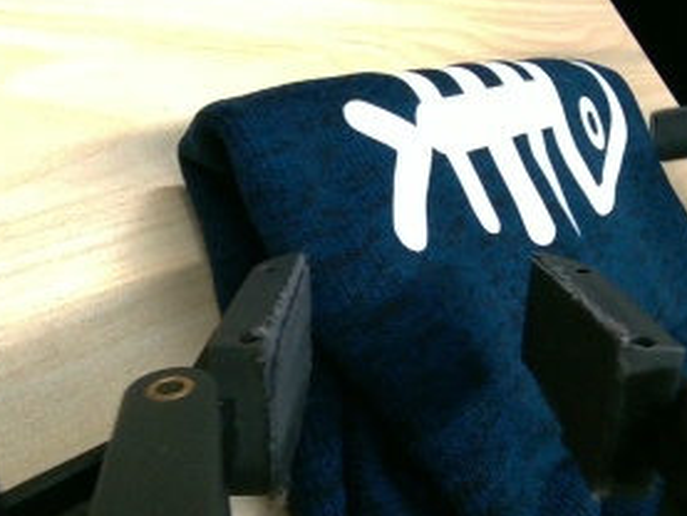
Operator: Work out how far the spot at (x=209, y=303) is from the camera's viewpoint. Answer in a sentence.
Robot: The spot at (x=209, y=303) has a depth from the camera of 126 mm.
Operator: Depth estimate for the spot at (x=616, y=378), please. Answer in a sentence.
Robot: The depth at the spot at (x=616, y=378) is 68 mm.
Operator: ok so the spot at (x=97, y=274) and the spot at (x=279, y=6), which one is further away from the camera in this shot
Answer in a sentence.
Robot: Between the spot at (x=97, y=274) and the spot at (x=279, y=6), the one lying at greater depth is the spot at (x=279, y=6).
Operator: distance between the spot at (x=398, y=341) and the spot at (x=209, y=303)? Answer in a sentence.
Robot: Taking depth into account, the spot at (x=398, y=341) and the spot at (x=209, y=303) are 45 mm apart.
